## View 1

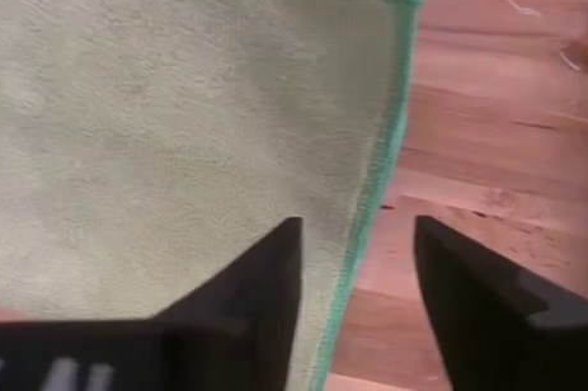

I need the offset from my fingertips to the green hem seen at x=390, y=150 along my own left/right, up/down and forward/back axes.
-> 1.5 centimetres right; 0.4 centimetres up; 5.6 centimetres forward
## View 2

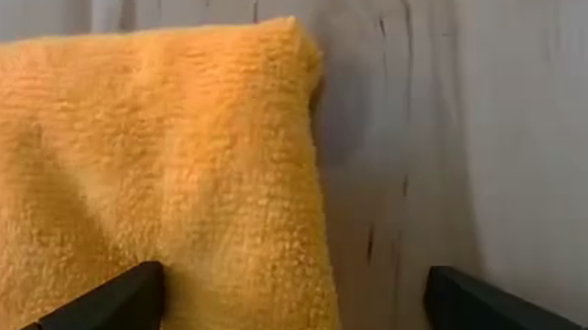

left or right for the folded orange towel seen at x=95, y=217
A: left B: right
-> A
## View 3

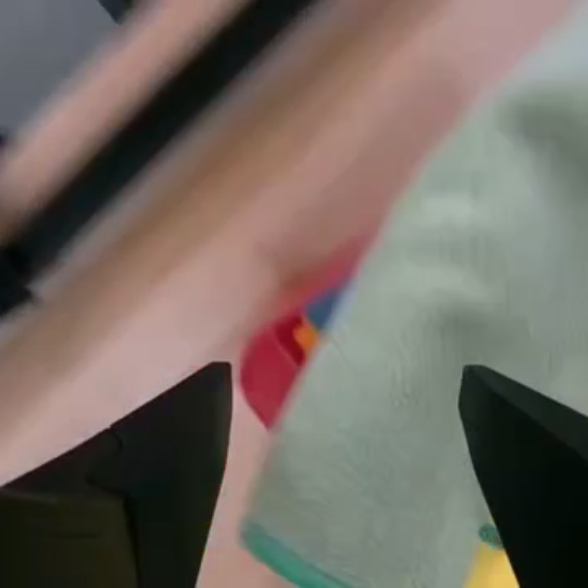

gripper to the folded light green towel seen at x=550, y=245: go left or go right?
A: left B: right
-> B
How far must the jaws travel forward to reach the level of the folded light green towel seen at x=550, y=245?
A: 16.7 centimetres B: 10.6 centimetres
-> B
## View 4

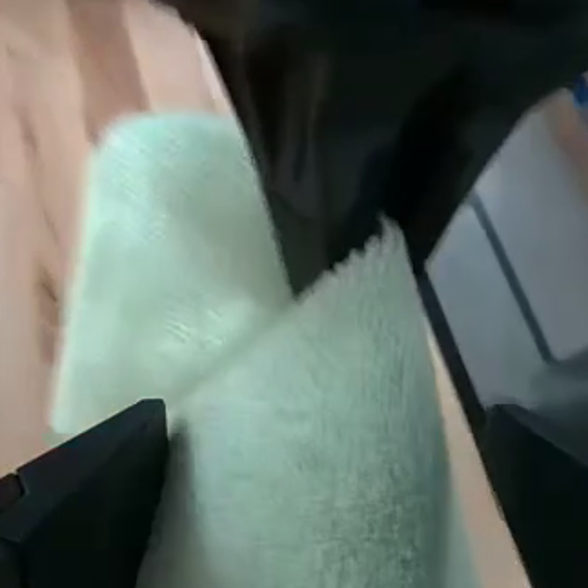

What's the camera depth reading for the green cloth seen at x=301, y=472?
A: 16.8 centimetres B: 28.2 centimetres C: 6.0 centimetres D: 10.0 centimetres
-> D
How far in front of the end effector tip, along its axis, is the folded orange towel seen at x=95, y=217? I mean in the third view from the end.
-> 0.8 centimetres
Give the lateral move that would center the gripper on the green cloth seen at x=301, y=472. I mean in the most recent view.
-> 0.8 centimetres left
